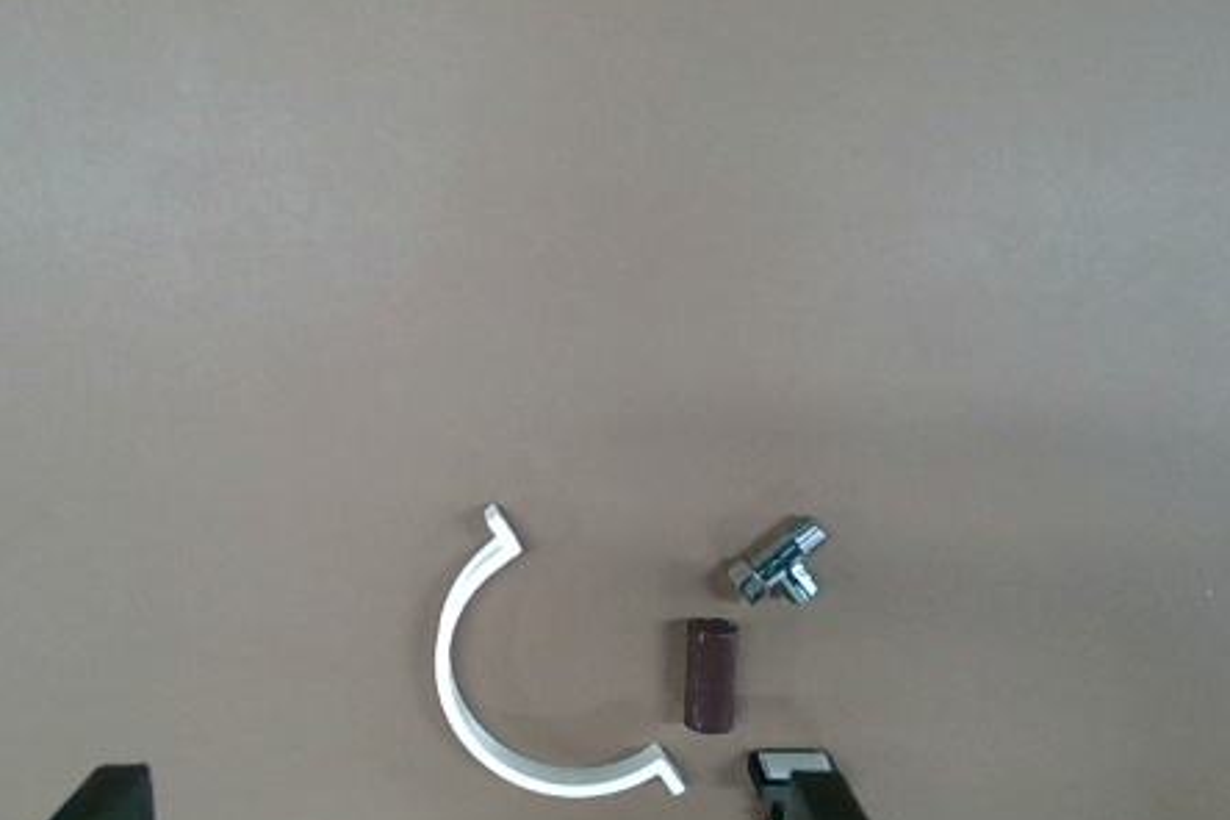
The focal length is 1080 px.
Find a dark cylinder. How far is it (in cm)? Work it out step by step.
Location: (710, 674)
Opposite edges: (709, 733), (713, 619)
Size in pixels = sqrt((713 - 709)^2 + (733 - 619)^2) = 114 px
True size: about 6.5 cm
Depth = focal length * true size / size in pixels = 1080 * 6.5 / 114 = 61.6 cm
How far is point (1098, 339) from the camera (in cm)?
62.3
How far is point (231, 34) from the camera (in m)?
0.578
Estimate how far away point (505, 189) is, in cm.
59.6
